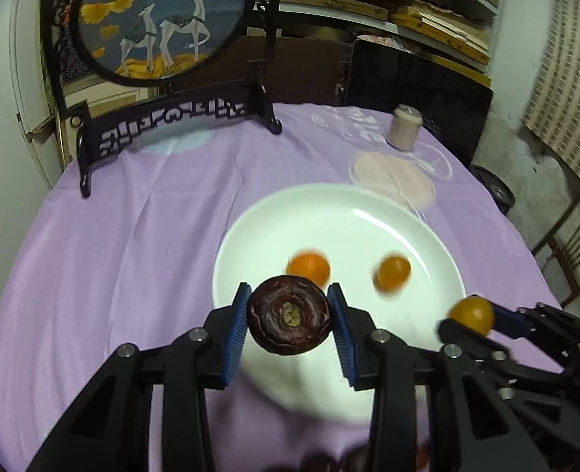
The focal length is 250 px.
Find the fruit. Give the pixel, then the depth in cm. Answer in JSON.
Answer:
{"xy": [289, 320], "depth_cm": 10.7}

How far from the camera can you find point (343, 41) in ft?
2.934

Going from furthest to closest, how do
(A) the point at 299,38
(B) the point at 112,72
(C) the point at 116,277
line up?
(A) the point at 299,38
(B) the point at 112,72
(C) the point at 116,277

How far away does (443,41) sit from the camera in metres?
0.778

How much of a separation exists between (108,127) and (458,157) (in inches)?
67.00

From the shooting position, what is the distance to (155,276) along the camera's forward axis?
227 millimetres

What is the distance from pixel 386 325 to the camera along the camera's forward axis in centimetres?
21.7

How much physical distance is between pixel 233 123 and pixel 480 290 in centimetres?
53.1

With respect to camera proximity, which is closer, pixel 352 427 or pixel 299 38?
pixel 352 427

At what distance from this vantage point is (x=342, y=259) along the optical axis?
0.865 feet

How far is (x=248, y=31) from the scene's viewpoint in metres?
0.808

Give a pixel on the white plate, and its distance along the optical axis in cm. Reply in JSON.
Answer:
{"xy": [328, 212], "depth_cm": 29.6}

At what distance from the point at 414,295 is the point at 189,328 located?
0.751 ft

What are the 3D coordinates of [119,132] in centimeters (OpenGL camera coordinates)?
(-30.0, 17.9, -33.1)

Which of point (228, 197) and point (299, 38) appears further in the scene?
point (299, 38)

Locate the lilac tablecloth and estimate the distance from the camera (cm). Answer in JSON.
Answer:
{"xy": [127, 252], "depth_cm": 23.3}

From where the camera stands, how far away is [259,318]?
0.349ft

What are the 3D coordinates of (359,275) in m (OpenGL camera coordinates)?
(0.073, -0.042, -0.252)

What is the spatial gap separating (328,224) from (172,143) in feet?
1.084

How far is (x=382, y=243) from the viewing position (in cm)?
28.0
